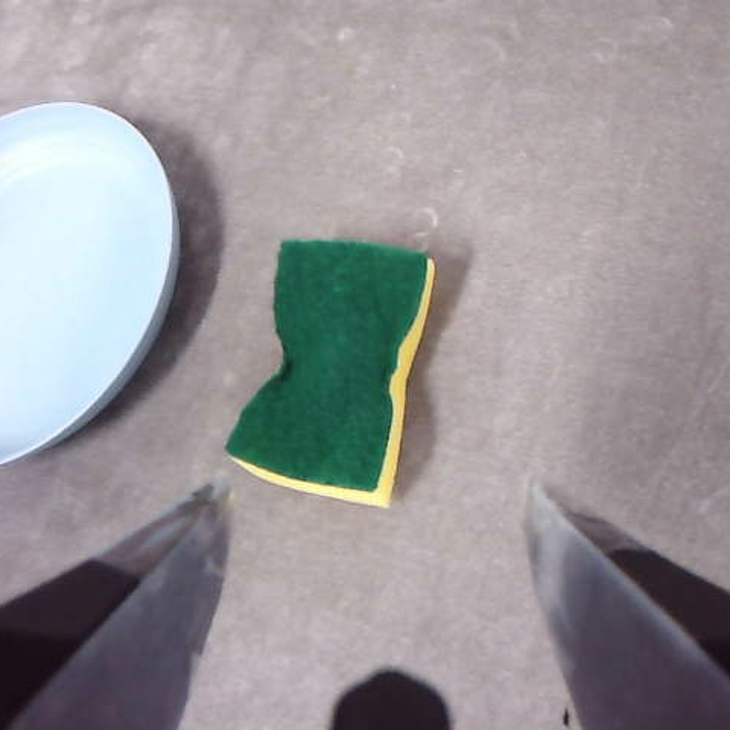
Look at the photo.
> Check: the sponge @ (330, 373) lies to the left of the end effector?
yes
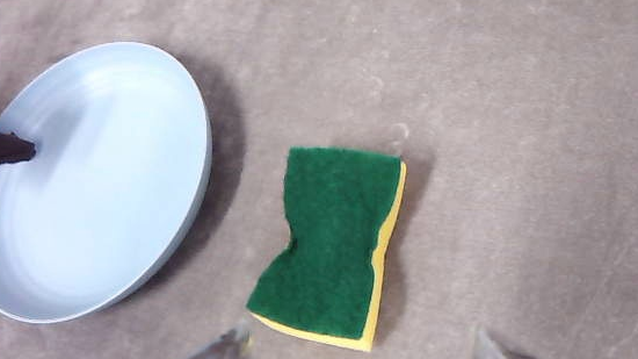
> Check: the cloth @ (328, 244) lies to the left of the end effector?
yes
